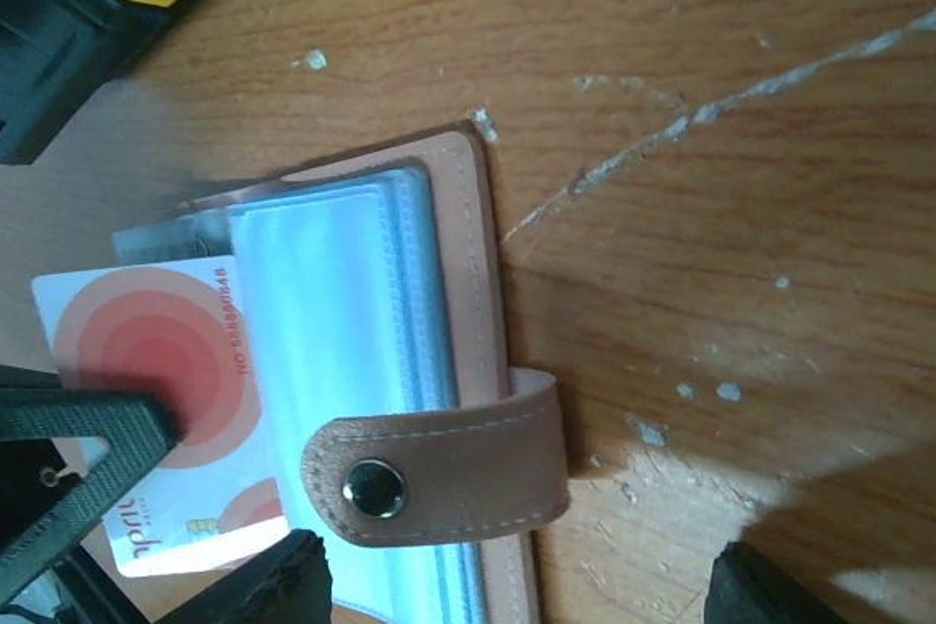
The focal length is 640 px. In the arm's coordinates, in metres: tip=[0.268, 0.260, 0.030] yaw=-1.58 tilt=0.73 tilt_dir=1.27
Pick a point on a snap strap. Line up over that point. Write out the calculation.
Snap strap: pixel (436, 477)
Going straight down, the gripper lands at: (601, 512)
Gap right in the image: about -0.012 m
Gap up in the image: about 0.013 m
Image right, in the arm's axes = (cos(yaw), sin(yaw)) = (cos(-1.58), sin(-1.58)) = (-0.009, -1.000)
Image up, in the arm's axes = (-sin(yaw), cos(yaw)) = (1.000, -0.009)
Move = gap right * image right + gap up * image up = -0.012 * (-0.009, -1.000) + 0.013 * (1.000, -0.009) = (0.013, 0.012) m
New position = tip + move = (0.268, 0.260) + (0.013, 0.012) = (0.281, 0.272) m
Distance to move = sqrt(0.013^2 + 0.012^2) = 0.018 m
Already lined up (within 0.02 m)? 0.018 < 0.02, so yes
